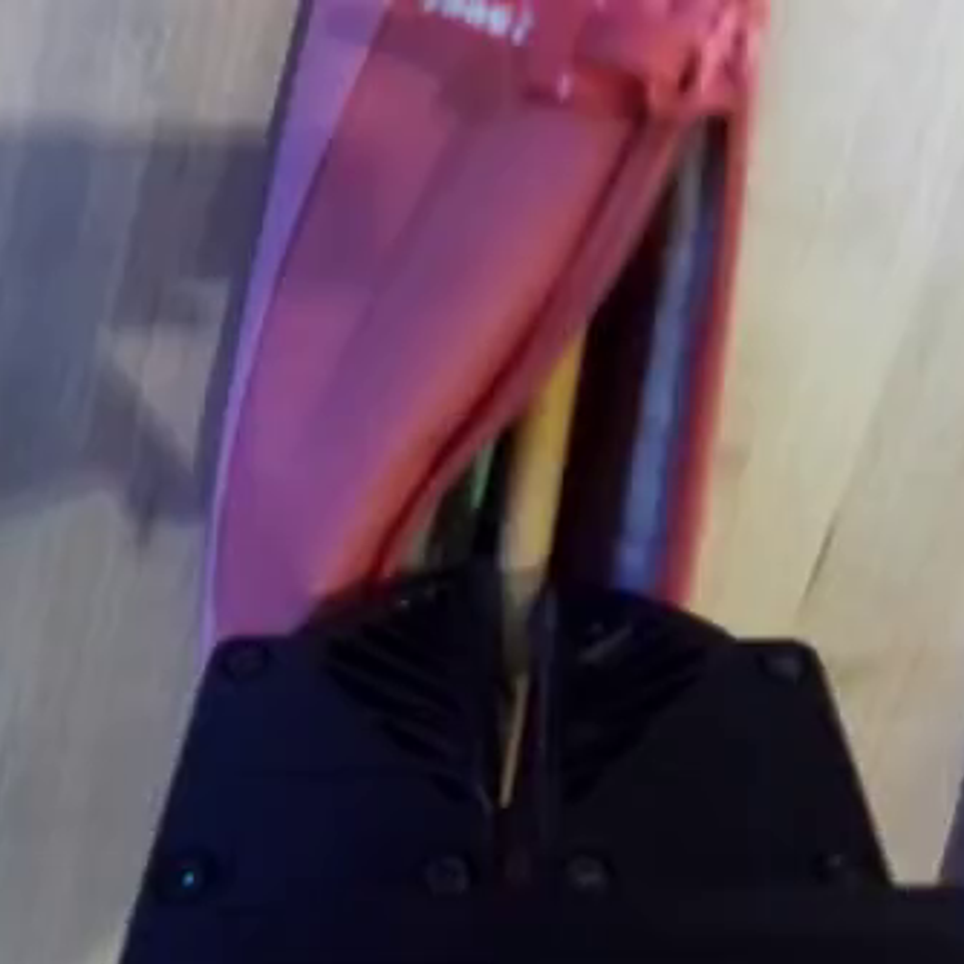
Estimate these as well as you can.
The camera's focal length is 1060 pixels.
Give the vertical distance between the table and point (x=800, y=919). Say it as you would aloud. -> seven inches
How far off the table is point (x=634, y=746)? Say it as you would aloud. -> six inches
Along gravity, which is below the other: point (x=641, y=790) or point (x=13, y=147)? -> point (x=13, y=147)
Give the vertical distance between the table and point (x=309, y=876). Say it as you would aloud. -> seven inches
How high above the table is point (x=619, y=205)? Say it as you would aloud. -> four inches
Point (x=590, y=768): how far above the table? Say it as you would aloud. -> six inches
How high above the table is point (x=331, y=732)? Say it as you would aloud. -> six inches
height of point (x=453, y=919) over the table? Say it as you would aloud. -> seven inches
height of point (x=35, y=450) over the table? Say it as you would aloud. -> zero inches
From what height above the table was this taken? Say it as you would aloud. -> nine inches
